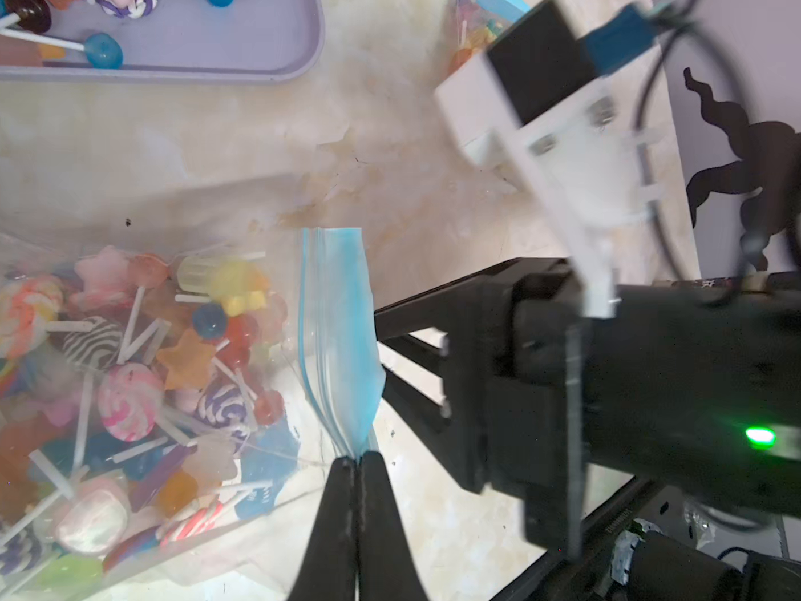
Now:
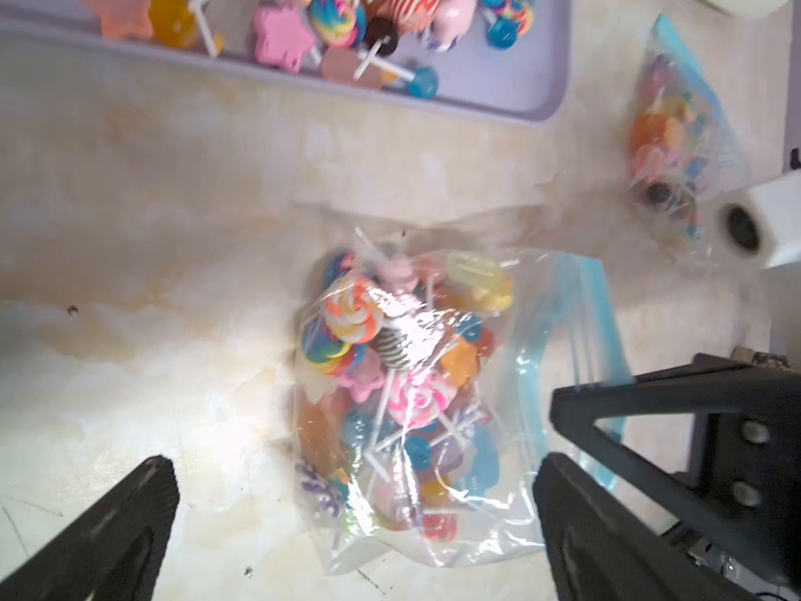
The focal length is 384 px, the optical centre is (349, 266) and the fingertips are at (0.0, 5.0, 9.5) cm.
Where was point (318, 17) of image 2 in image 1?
out of view
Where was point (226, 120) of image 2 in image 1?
out of view
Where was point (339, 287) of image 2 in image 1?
out of view
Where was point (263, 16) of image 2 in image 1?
out of view
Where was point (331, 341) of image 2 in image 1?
out of view
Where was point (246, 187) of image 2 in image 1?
out of view
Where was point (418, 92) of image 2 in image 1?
[97, 63]
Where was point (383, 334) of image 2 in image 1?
[64, 340]
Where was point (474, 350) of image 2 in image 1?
[209, 345]
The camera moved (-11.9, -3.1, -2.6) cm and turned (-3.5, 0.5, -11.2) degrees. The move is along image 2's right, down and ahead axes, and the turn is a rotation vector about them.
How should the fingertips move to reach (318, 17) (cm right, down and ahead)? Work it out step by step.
Same point in image 1: out of view, so can't triangulate
Depth by eye ≈ 15.2 cm
Right of the camera ≈ -1.3 cm
Down from the camera ≈ -9.2 cm
From the fingertips = (right, down, depth) - fingertips = (-1.3, -9.2, 15.2) - (0.0, 5.0, 9.5) = (-1.3, -14.2, 5.7) cm
Would closing now pinch that exact spot? no
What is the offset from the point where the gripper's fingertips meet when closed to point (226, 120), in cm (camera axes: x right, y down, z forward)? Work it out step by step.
Same point in image 1: out of view, so can't triangulate
Depth by eye ≈ 14.8 cm
Right of the camera ≈ -4.8 cm
Down from the camera ≈ -5.3 cm
From the fingertips = (right, down, depth) - fingertips = (-4.8, -5.3, 14.8) - (0.0, 5.0, 9.5) = (-4.8, -10.3, 5.3) cm
Would closing now pinch that exact spot? no
